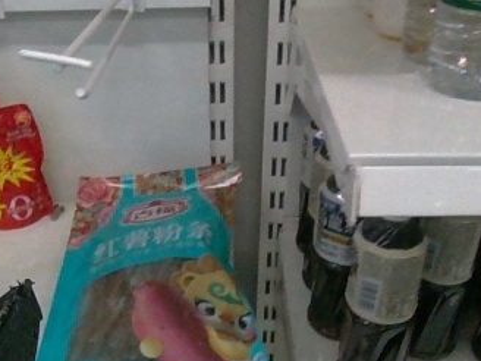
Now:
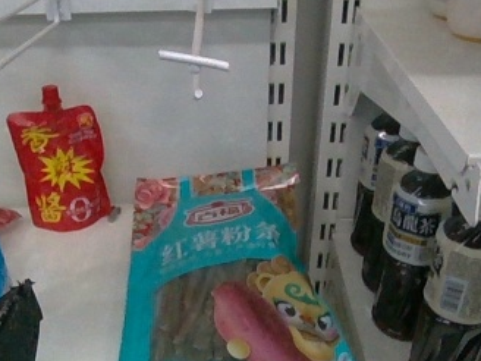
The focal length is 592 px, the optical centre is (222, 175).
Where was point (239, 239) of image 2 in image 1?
[170, 238]
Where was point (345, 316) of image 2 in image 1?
[284, 315]
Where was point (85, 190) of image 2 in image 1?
[26, 188]
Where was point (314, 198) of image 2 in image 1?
[262, 198]
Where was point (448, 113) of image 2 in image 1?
[345, 112]
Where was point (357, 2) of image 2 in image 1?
[293, 0]
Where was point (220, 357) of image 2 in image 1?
[135, 356]
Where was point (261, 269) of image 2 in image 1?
[186, 268]
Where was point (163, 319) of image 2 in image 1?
[86, 317]
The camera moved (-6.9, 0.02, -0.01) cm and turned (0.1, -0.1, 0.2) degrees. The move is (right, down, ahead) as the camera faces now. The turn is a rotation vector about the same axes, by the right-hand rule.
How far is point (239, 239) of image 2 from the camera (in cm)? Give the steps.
Match in image 1: (170, 238)
Lens distortion: small
Without the rotation = (170, 238) rotated by (-0.1, 0.1, -0.2) degrees = (171, 239)
Shift in x = 171 - 239 = -68 px
Pixels from centre = 171 - 222 = -51 px
Depth = (focal length * move right - pixels from centre * move ahead) / shift = (592 * (-6.9) - (-51) * (-0.01)) / (-68) = (-4084.8 - 0.51) / (-68) = -4085.31 / (-68) = 60.1 cm
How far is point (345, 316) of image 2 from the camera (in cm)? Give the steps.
Match in image 1: (284, 315)
Lens distortion: small
Without the rotation = (284, 315) rotated by (-0.1, 0.1, -0.2) degrees = (286, 316)
Shift in x = 286 - 345 = -59 px
Pixels from centre = 286 - 222 = 64 px
Depth = (focal length * move right - pixels from centre * move ahead) / shift = (592 * (-6.9) - 64 * (-0.01)) / (-59) = (-4084.8 - (-0.64)) / (-59) = -4084.16 / (-59) = 69.2 cm
